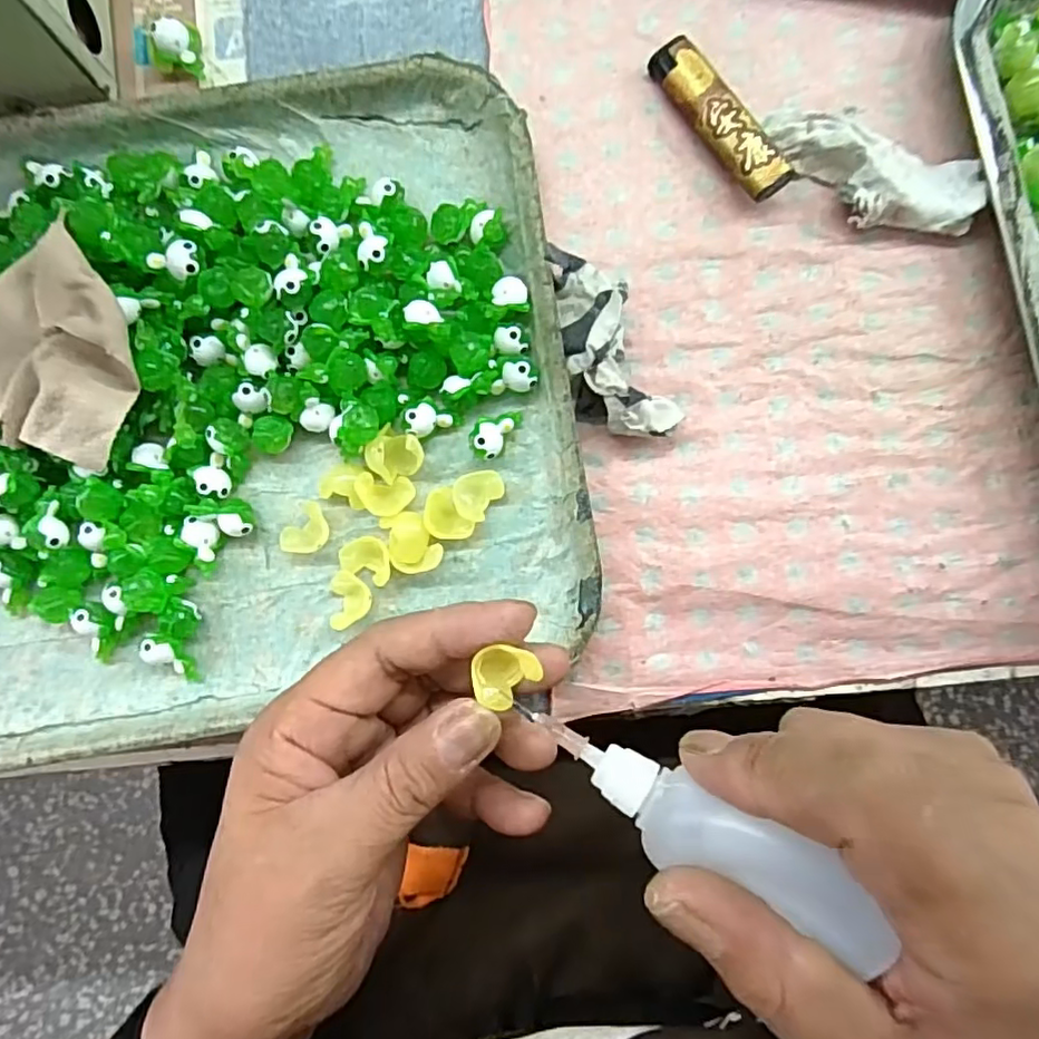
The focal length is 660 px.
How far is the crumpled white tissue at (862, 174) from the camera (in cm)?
28.8
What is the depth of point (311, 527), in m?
0.28
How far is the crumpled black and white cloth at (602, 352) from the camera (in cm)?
27.9
